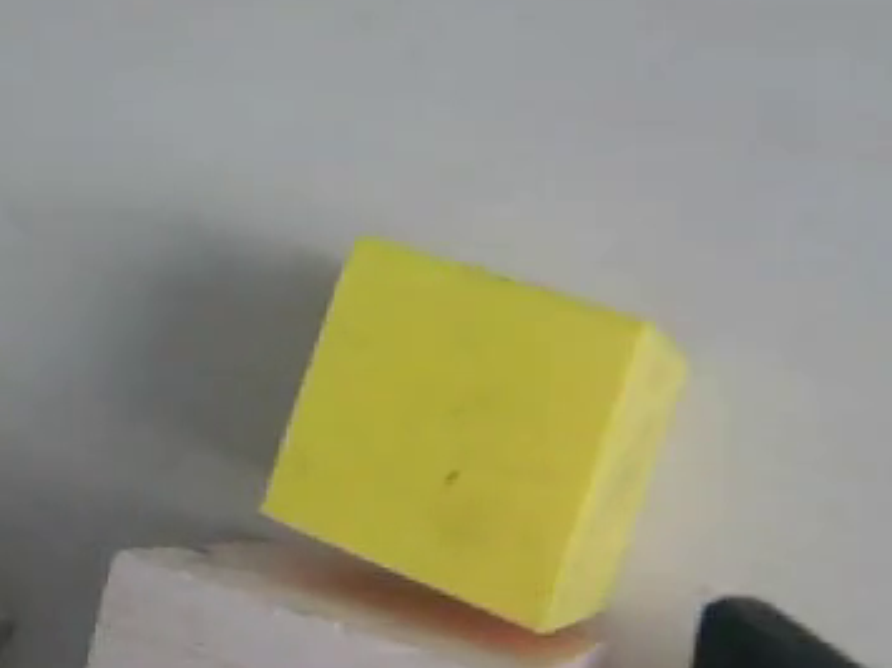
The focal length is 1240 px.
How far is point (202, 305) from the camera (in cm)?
32.2
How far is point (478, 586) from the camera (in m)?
0.22
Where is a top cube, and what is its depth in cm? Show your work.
Position in the image: (478, 415)
Opposite edges: (422, 584), (527, 285)
Size in the image = √((527 − 422)² + (584 − 285)²) = 317 px
True size ≈ 5.8 cm
Distance = focal length × true size / size in the image = 1240 × 5.8 / 317 = 22.7 cm
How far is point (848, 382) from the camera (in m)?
0.26
